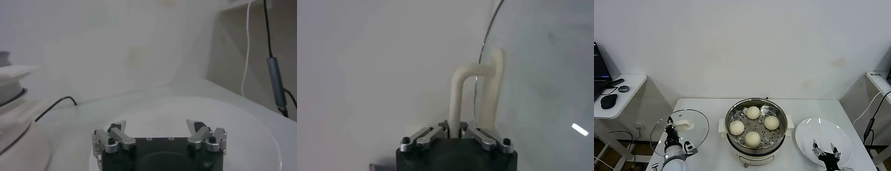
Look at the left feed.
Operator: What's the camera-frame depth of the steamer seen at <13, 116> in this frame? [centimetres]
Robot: 20 cm
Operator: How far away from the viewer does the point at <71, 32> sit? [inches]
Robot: 20 in
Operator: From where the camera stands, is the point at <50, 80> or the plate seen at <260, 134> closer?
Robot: the plate seen at <260, 134>
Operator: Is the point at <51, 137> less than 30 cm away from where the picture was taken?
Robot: no
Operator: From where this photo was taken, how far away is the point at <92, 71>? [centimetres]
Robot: 56 cm
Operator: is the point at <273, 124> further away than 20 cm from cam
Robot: yes
